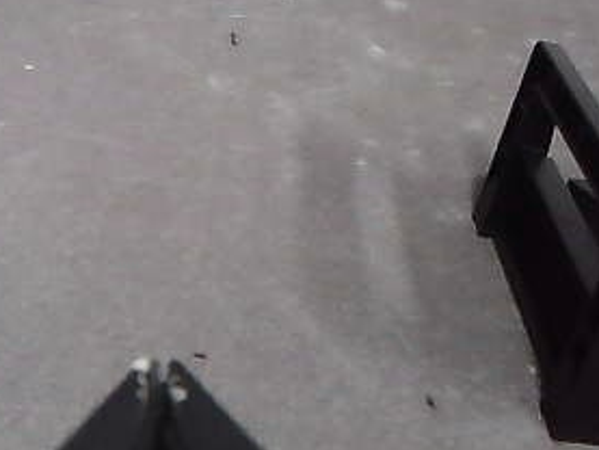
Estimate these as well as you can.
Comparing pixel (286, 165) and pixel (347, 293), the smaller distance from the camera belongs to pixel (347, 293).
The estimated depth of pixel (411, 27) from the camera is 56 cm.
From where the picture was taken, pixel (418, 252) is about 38 cm away.
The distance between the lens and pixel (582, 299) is 31 cm.
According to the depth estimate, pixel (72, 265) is 33 cm from the camera.
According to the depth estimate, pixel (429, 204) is 41 cm from the camera.
